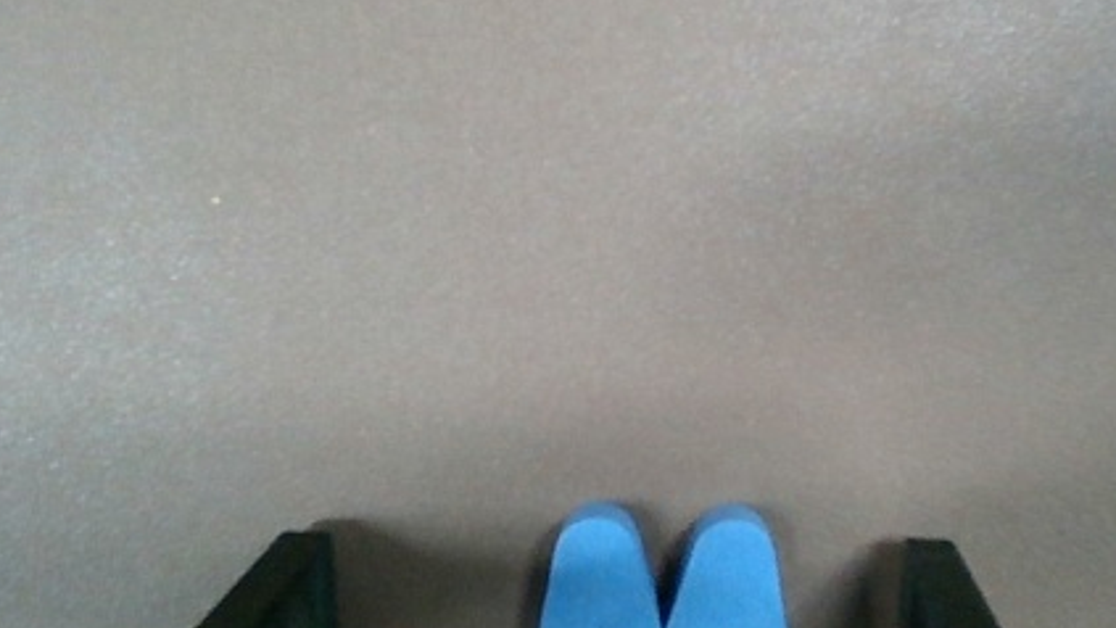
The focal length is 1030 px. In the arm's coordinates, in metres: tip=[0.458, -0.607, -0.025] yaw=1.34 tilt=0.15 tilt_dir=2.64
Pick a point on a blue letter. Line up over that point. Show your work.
Blue letter: at (602, 597)
Spot straight below the gripper: (619, 593)
Gap right in the picture ≈ -0.002 m
Gap up in the picture ≈ 0.007 m
Picture right, in the arm's axes = (cos(yaw), sin(yaw)) = (cos(1.34), sin(1.34)) = (0.229, 0.973)
Picture up, in the arm's axes = (-sin(yaw), cos(yaw)) = (-0.973, 0.229)
Move = gap right * picture right + gap up * picture up = -0.002 * (0.229, 0.973) + 0.007 * (-0.973, 0.229) = (-0.007, 0.000) m
Target = tip + move = (0.458, -0.607) + (-0.007, 0.000) = (0.451, -0.607) m
Length of the move = sqrt((-0.007)^2 + 0.000^2) = 0.007 m
Already lined up (within 0.02 m)? 0.007 < 0.02, so yes
